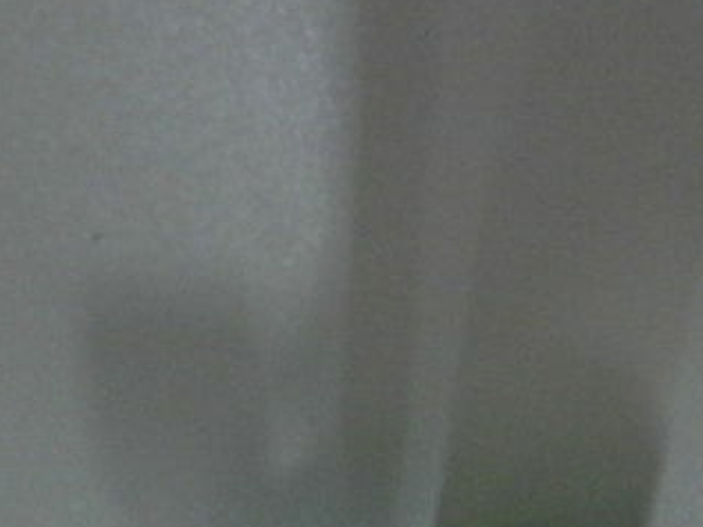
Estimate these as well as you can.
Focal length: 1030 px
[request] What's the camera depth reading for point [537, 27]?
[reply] About 0.134 m.
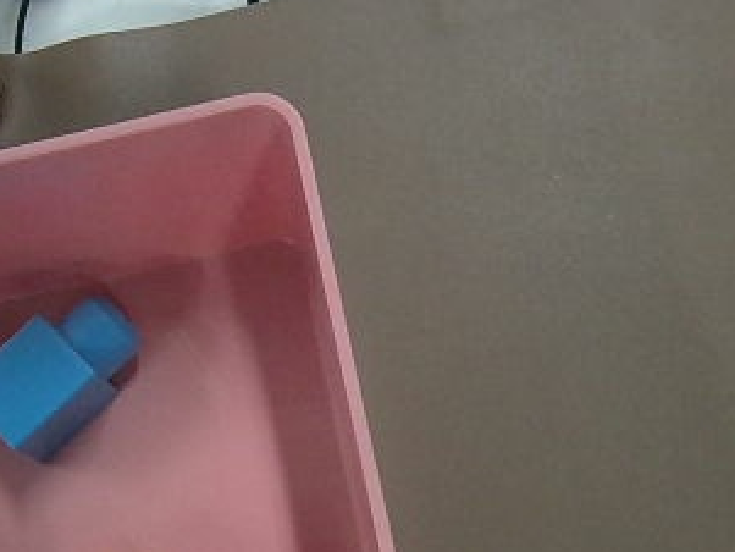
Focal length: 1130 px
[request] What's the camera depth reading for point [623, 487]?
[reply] About 0.395 m.
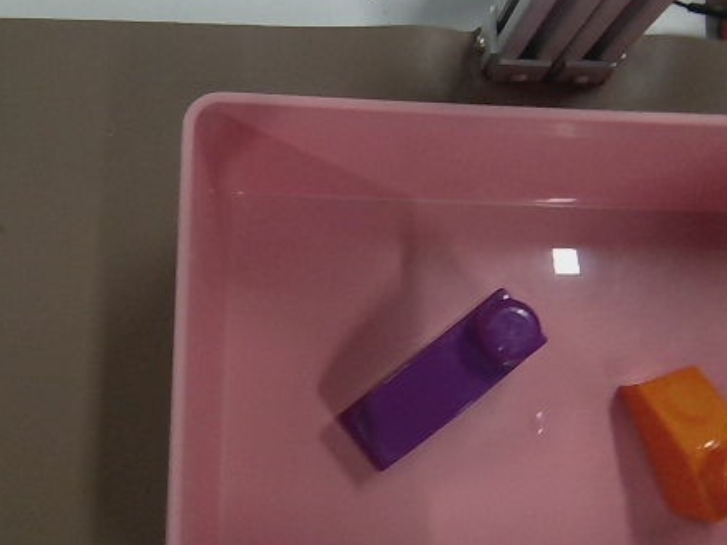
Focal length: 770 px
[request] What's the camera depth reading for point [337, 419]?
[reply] About 0.370 m.
